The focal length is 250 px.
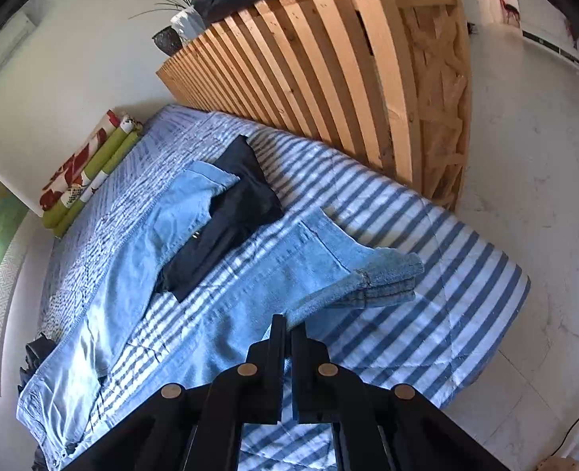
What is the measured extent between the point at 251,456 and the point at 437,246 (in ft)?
0.923

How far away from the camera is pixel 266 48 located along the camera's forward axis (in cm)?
29.6

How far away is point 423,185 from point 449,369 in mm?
287

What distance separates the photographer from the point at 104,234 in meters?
0.643

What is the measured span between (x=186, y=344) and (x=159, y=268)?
0.143 metres

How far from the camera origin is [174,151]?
0.690 metres

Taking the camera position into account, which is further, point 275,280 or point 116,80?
point 116,80

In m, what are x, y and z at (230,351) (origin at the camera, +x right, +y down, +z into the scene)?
(-0.062, 0.119, 0.230)

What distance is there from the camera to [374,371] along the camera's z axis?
0.183 meters

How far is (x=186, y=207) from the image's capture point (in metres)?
0.409

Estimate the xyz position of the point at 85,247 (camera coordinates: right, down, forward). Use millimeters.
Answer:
(-777, 31, 702)

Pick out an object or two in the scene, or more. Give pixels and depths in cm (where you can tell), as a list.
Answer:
- striped bed [444,299]: 18.8 cm
- hem [382,283]

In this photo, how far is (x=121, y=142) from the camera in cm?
110.5

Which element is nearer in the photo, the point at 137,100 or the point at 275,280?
the point at 275,280

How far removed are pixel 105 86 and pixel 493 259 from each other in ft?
6.706

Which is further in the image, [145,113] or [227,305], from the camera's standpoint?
[145,113]

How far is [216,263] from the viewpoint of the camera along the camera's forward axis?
317 mm

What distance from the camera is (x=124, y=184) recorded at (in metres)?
0.828
